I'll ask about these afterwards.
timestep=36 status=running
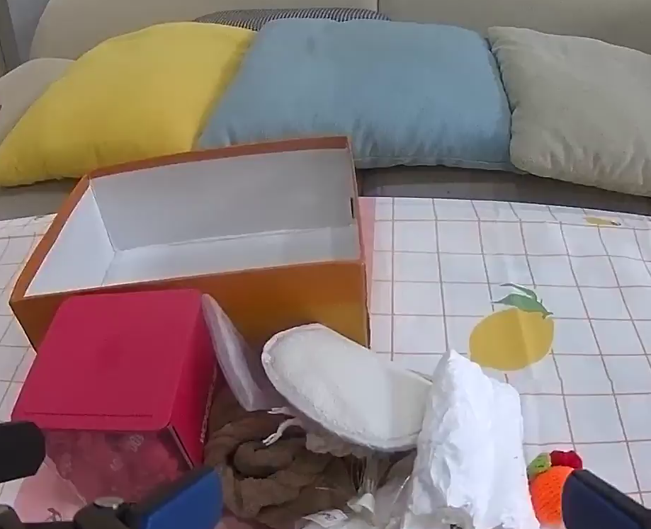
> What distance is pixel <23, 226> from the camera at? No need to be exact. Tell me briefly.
The camera is 28 in from pixel <23, 226>.
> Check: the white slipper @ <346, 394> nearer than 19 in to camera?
yes
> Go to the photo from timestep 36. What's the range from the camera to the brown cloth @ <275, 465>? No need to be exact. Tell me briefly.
It's roughly 13 in from the lens.
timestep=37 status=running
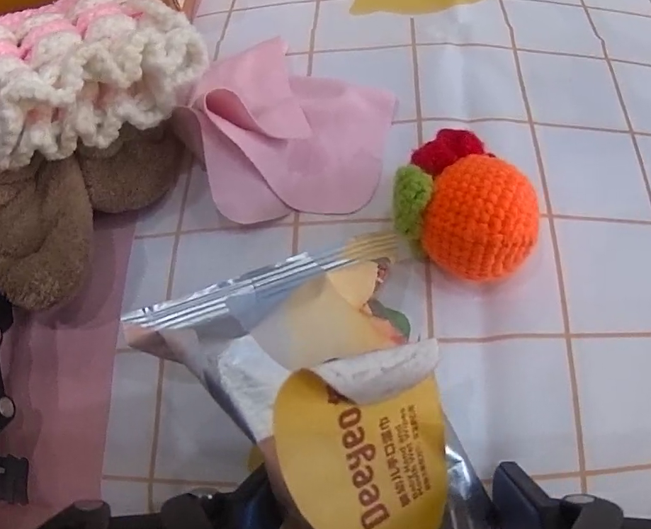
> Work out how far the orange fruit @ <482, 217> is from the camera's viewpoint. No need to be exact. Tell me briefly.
Close to 6 in.
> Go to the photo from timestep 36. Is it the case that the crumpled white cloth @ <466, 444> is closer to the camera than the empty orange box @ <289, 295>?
yes
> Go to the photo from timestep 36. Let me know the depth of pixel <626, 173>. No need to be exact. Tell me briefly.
About 24 in.
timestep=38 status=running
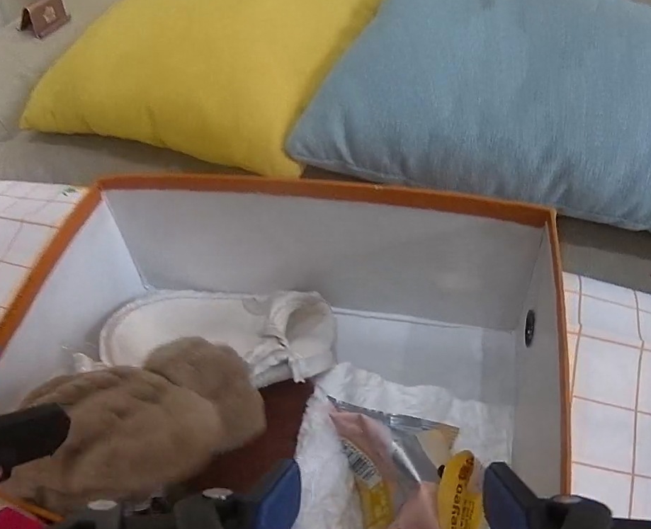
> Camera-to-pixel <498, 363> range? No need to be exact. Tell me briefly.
Close to 13 in.
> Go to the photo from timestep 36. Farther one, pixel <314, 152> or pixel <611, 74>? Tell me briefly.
I think pixel <611, 74>.
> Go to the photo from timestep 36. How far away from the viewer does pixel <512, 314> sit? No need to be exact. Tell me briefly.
19 in.
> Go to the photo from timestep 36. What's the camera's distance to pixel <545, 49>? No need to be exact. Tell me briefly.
Looks like 30 in.
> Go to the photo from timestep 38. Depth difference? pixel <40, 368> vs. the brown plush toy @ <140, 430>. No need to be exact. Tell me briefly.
Something like 3 in.
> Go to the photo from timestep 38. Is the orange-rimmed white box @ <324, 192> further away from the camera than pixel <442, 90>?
no
